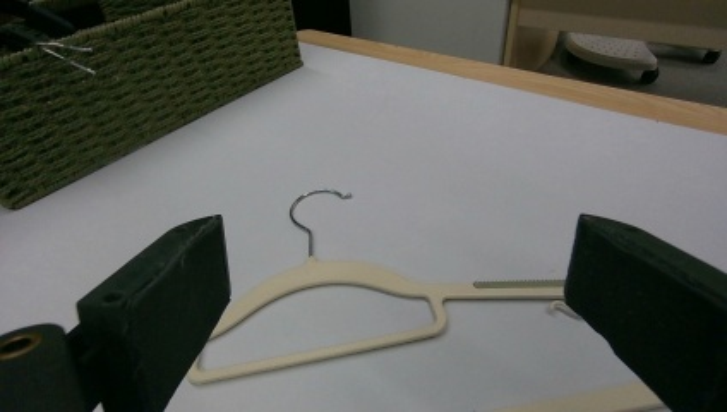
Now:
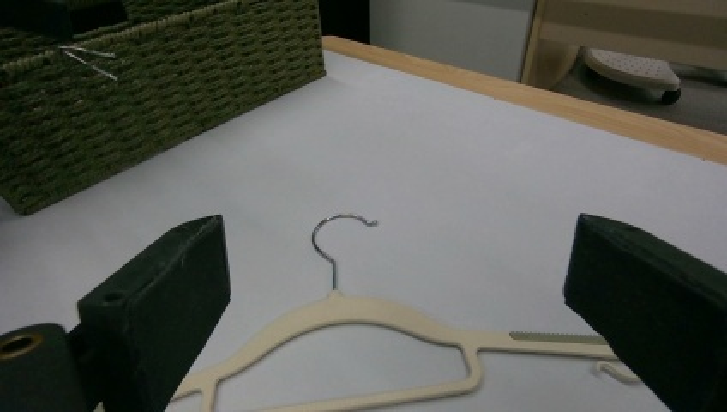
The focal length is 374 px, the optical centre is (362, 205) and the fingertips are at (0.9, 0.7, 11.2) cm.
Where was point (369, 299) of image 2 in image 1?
[343, 263]
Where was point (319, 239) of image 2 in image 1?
[297, 213]
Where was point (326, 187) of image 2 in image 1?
[304, 167]
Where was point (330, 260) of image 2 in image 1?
[306, 230]
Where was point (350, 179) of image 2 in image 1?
[326, 158]
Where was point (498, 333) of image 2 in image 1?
[462, 284]
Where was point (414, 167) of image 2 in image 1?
[387, 144]
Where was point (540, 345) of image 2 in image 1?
[501, 292]
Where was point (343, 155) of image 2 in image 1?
[320, 137]
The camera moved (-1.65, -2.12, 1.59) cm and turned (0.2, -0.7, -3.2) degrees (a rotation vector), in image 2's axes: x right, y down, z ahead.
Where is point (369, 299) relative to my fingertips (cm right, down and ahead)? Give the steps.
Same point in image 1: (343, 263)
Lens distortion: small
With the camera's turn undone = (343, 263) rotated by (-0.2, 0.7, 3.2) degrees = (344, 263)
Shift in y = 263 - 299 = -36 px
Pixels from centre = 263 - 205 = 58 px
Depth = (focal length * move down - pixels from centre * move ahead) / shift = (374 * (-2.12) - 58 * 1.59) / (-36) = (-792.88 - 92.22) / (-36) = -885.1 / (-36) = 24.6 cm
Right of the camera = (x - centre x) * depth / focal length = (369 - 362) * 24.6 / 374 = 0.5 cm
Down from the camera = (y - centre y) * depth / focal length = (299 - 205) * 24.6 / 374 = 6.2 cm
From the fingertips = (right, down, depth) - fingertips = (0.5, 6.2, 24.6) - (0.9, 0.7, 11.2) = (-0.4, 5.5, 13.4) cm
Between the fingers? no
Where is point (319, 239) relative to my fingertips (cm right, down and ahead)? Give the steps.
Same point in image 1: (297, 213)
Lens distortion: small
With the camera's turn undone = (297, 213) rotated by (-0.2, 0.7, 3.2) degrees = (301, 211)
Shift in y = 211 - 239 = -28 px
Pixels from centre = 211 - 205 = 6 px
Depth = (focal length * move down - pixels from centre * move ahead) / shift = (374 * (-2.12) - 6 * 1.59) / (-28) = (-792.88 - 9.54) / (-28) = -802.42 / (-28) = 28.7 cm
Right of the camera = (x - centre x) * depth / focal length = (319 - 362) * 28.7 / 374 = -3.3 cm
Down from the camera = (y - centre y) * depth / focal length = (239 - 205) * 28.7 / 374 = 2.6 cm
From the fingertips = (right, down, depth) - fingertips = (-3.3, 2.6, 28.7) - (0.9, 0.7, 11.2) = (-4.2, 1.9, 17.5) cm
Between the fingers? no
